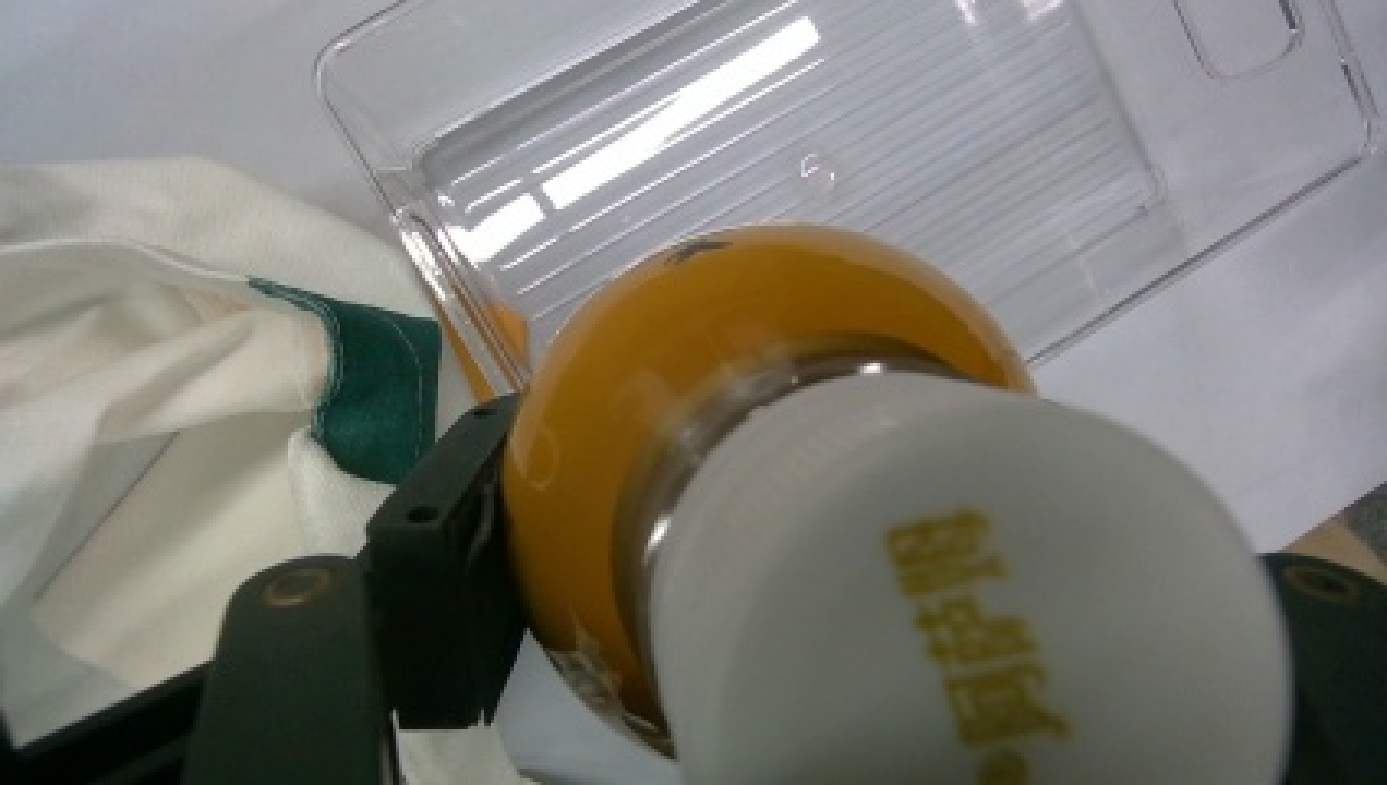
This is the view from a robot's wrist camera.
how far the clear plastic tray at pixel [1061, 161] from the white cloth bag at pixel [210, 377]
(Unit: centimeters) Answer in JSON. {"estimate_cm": 29.2}
